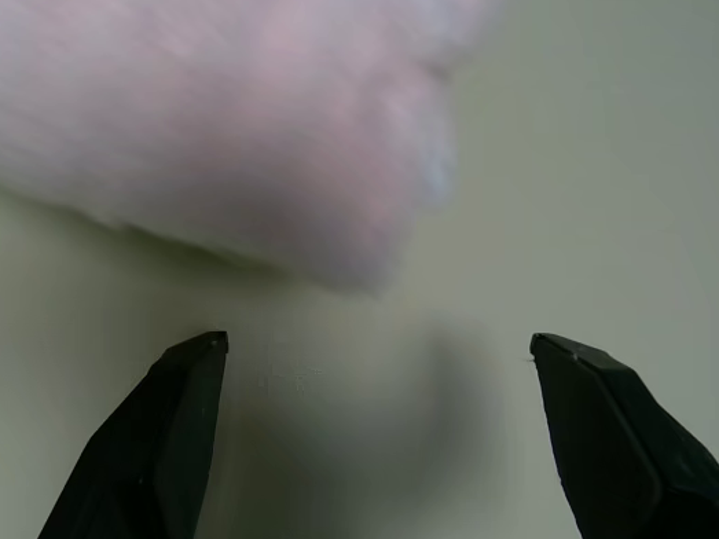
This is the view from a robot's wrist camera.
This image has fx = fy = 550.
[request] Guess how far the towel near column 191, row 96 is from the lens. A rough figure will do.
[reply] 132 mm
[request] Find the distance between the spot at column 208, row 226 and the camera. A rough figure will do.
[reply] 139 mm
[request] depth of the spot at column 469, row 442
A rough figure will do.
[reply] 169 mm
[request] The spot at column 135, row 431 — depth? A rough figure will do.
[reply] 80 mm
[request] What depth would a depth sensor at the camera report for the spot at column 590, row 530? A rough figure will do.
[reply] 91 mm
